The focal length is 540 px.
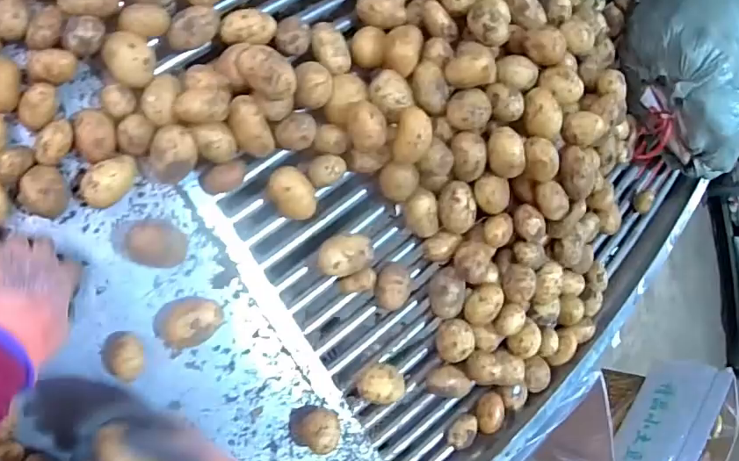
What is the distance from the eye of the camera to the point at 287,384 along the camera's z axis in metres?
0.550

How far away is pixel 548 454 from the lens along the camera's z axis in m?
0.873

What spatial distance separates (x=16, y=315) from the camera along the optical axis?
13.15 inches

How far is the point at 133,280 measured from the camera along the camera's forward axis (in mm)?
480

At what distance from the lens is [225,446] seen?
518mm

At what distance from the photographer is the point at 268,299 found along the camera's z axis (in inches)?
21.35

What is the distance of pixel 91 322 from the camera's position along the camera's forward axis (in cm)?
45.8
